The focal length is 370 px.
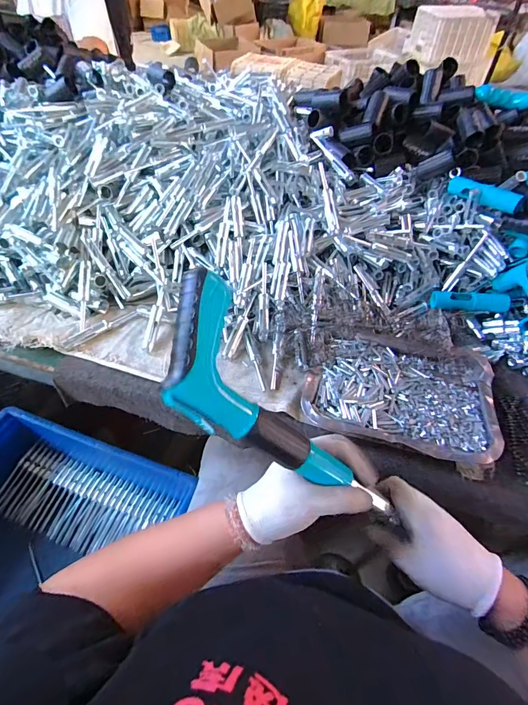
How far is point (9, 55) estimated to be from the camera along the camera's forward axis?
771 millimetres

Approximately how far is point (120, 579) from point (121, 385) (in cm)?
26.4

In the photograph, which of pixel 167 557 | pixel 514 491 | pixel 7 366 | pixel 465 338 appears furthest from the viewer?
pixel 465 338

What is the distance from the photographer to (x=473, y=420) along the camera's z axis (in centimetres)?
50.2

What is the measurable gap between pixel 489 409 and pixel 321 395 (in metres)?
0.232

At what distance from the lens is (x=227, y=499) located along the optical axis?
361mm

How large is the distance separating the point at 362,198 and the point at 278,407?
1.438 ft

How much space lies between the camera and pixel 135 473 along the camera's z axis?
71.5cm

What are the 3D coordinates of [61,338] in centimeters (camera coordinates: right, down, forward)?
(-31.2, -2.2, 56.6)

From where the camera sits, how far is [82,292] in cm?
61.0

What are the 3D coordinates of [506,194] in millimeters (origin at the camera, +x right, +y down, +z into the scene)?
(409, -267, 622)

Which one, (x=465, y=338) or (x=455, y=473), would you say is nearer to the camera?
(x=455, y=473)

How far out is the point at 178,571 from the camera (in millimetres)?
346

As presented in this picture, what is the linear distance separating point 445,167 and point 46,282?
743 mm

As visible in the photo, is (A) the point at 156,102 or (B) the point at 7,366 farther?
(A) the point at 156,102

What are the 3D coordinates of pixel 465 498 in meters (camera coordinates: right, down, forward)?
(0.256, 0.184, 0.467)

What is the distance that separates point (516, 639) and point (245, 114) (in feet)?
2.864

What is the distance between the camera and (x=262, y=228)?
670mm

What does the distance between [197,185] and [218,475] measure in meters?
0.508

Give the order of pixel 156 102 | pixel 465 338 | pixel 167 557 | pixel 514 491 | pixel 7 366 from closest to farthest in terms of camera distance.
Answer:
pixel 167 557 → pixel 514 491 → pixel 7 366 → pixel 465 338 → pixel 156 102

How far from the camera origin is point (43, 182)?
2.169ft

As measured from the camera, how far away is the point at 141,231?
26.41 inches

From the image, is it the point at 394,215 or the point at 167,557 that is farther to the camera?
the point at 394,215
